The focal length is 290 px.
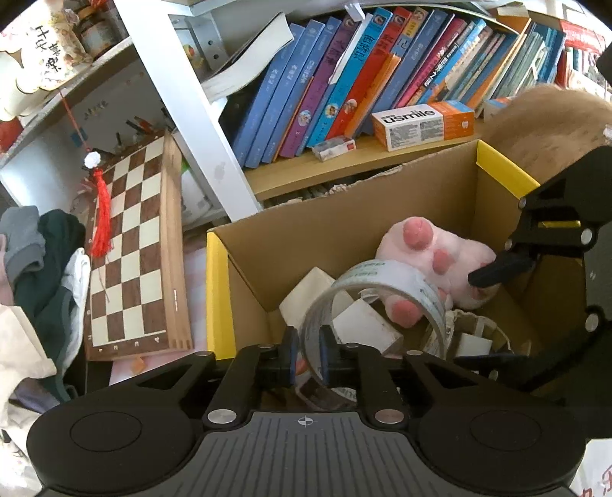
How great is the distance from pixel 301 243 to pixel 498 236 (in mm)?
177

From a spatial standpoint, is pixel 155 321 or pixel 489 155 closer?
pixel 489 155

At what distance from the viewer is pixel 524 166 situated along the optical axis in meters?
0.186

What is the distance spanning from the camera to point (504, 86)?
322 mm

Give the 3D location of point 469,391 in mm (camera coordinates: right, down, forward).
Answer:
(44, 35, 63)

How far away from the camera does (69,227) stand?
339 millimetres

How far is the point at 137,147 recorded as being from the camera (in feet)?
1.076

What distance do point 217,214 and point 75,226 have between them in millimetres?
252

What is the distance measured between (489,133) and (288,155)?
274 millimetres

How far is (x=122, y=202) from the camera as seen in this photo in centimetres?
30.3

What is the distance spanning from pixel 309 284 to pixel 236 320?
84 millimetres

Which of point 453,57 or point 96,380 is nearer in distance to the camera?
point 96,380

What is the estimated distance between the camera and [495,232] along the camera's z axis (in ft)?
0.713

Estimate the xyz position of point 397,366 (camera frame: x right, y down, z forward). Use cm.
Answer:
(3.0, 3.4, 8.7)

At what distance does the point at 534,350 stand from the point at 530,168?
15.6 centimetres

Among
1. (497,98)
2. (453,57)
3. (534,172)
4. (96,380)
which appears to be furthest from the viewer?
(497,98)

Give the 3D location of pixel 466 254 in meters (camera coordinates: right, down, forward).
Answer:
(0.121, -0.007, 0.192)

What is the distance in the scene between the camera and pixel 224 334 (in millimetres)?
155

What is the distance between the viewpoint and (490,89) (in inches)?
12.76

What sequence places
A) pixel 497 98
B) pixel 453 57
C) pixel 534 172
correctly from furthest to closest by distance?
pixel 497 98 → pixel 453 57 → pixel 534 172

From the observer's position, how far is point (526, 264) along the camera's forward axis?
128mm

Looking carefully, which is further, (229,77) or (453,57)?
(453,57)

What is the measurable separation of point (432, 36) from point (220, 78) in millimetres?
294
